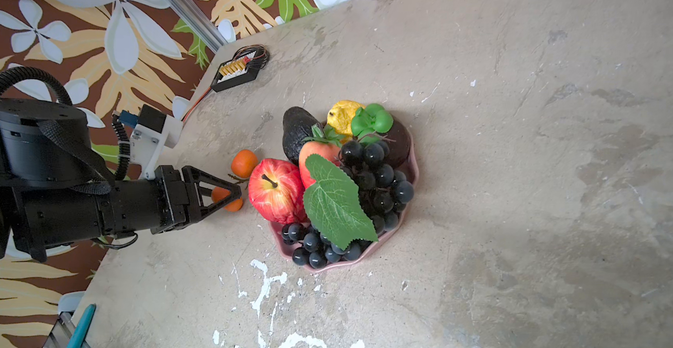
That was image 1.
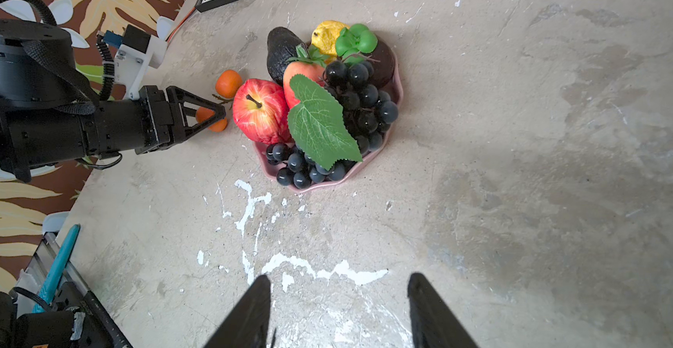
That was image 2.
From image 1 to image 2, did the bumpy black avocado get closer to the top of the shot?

yes

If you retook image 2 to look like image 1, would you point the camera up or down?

up

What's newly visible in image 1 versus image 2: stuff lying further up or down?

up

